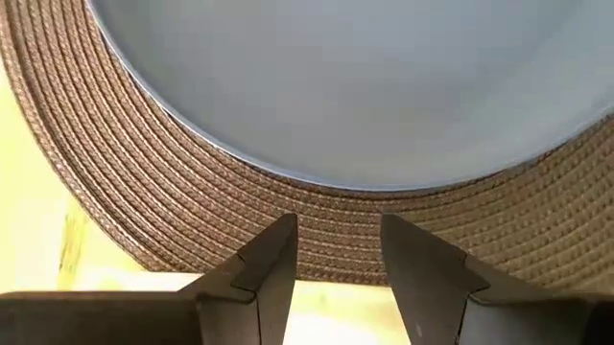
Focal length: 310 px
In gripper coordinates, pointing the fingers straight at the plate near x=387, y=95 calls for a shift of 26 millimeters right and 41 millimeters up.
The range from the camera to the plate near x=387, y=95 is 144 millimeters.
